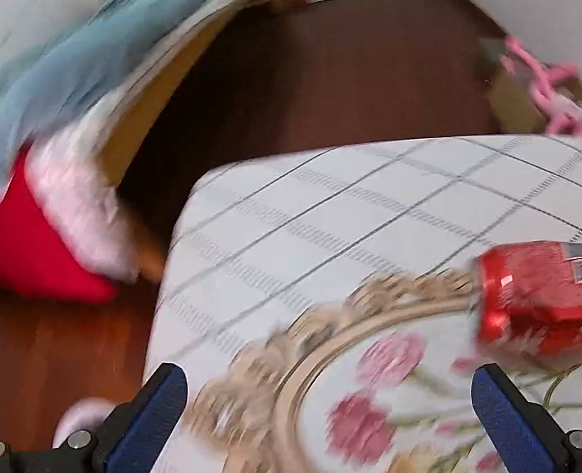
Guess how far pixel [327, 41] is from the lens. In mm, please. 1485 mm.
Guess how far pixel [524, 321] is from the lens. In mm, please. 154 mm.
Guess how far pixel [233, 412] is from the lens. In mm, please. 215 mm.
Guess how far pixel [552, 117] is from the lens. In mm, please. 599 mm.
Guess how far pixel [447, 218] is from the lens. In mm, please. 259 mm.
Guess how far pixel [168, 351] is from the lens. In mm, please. 257 mm.
